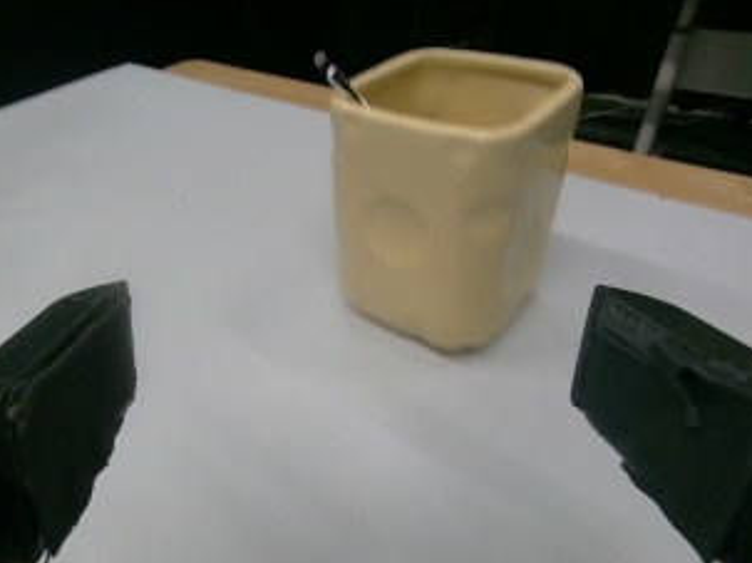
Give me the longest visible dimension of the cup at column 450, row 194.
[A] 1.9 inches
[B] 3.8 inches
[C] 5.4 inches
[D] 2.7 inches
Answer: [C] 5.4 inches
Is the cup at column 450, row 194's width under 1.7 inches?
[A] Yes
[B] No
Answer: [B] No
